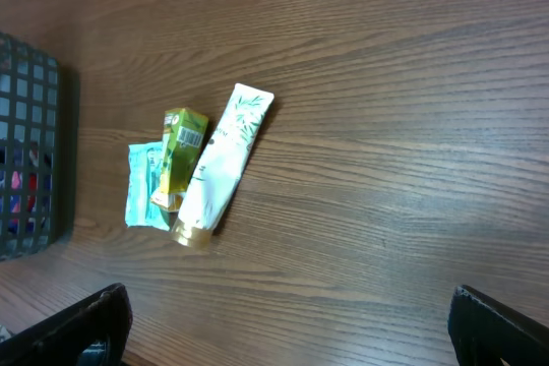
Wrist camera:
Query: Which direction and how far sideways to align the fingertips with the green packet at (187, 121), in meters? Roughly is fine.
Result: 0.13 to the left
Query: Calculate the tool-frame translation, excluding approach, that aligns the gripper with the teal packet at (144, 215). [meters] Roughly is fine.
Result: 0.20 to the left; 0.17 down
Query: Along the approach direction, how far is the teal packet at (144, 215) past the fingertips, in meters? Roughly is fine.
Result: 0.33
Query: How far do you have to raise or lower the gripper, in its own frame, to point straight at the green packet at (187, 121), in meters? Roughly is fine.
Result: 0.03 down
